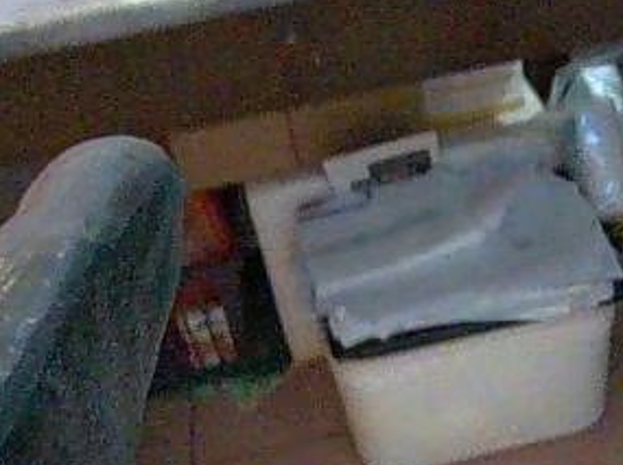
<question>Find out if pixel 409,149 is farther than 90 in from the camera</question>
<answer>no</answer>
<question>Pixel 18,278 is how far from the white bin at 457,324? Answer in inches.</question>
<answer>34 in</answer>
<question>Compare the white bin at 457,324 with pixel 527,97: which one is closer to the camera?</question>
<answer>the white bin at 457,324</answer>
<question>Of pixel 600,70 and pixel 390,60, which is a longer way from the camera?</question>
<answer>pixel 600,70</answer>
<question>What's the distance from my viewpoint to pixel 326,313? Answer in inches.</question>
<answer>36 in</answer>
